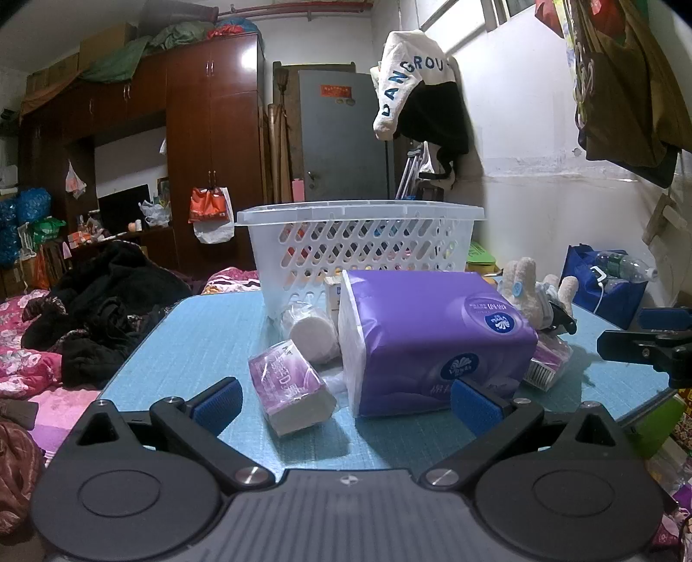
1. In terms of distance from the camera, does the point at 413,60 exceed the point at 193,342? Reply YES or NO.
YES
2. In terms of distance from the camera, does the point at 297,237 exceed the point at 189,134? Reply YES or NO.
NO
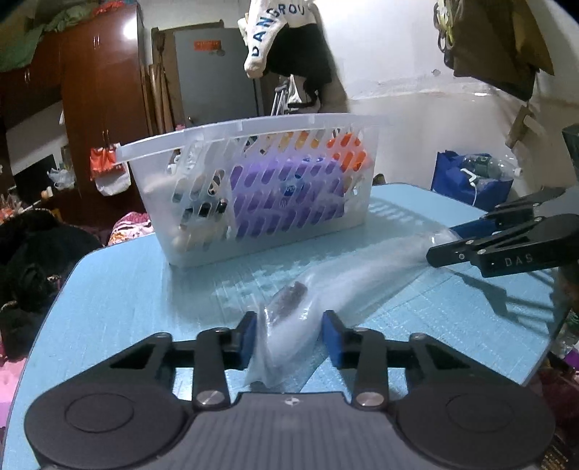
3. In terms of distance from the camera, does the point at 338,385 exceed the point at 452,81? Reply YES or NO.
NO
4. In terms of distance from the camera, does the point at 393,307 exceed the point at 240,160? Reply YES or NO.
NO
